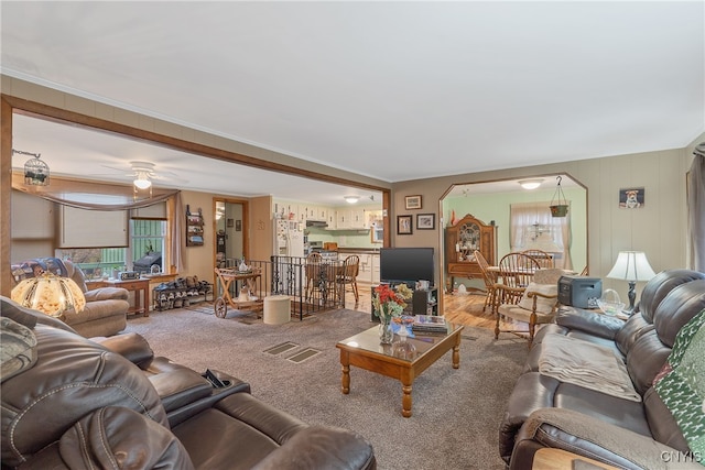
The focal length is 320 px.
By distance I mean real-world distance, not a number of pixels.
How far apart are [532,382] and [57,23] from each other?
3.02 m

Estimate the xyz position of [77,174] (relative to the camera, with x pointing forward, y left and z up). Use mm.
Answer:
(4879, 4248, 937)

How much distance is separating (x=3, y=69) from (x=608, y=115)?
412 cm

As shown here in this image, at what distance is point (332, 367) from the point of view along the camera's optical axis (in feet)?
10.4

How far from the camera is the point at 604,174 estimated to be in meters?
3.86

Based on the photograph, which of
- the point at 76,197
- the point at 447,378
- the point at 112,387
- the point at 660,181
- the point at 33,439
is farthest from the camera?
the point at 76,197

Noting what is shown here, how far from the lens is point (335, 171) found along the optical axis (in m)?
4.39

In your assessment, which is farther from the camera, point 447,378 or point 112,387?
point 447,378

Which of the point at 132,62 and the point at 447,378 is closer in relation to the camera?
the point at 132,62

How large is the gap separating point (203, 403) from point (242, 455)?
41 cm

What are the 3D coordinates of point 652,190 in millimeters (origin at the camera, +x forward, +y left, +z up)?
(3605, -3429, 503)

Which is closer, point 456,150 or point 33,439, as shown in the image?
point 33,439

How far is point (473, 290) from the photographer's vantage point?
718cm

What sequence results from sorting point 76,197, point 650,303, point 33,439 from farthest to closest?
1. point 76,197
2. point 650,303
3. point 33,439

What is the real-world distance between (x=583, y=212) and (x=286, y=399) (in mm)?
6475

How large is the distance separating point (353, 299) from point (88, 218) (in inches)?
192

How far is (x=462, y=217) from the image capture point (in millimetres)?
7559

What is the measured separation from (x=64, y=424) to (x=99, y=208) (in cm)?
575

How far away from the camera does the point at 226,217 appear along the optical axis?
8094mm

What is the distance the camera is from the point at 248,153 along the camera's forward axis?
3229 mm

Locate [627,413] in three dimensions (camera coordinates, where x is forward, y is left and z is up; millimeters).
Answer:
(1561, -1359, -882)

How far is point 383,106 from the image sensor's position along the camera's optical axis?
7.77ft

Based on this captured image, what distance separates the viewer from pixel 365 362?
2549mm
